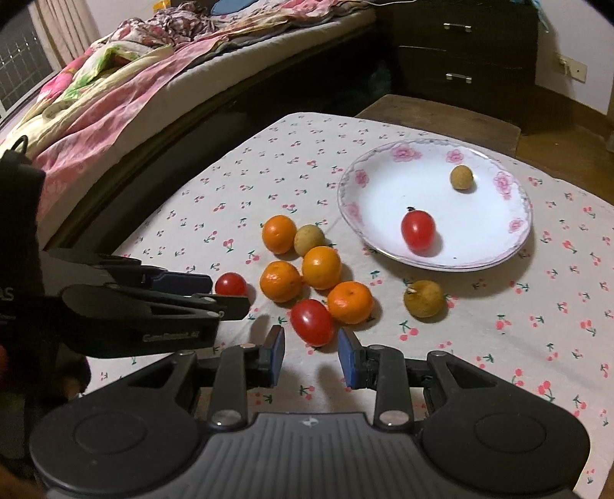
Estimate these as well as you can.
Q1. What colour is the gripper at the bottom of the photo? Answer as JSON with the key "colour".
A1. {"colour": "black"}

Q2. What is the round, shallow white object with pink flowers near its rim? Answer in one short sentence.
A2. It is a plate.

Q3. Camera-to-bed at column 127, row 88 range?
A3. 30.1 cm

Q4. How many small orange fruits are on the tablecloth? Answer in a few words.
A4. Four orange fruits.

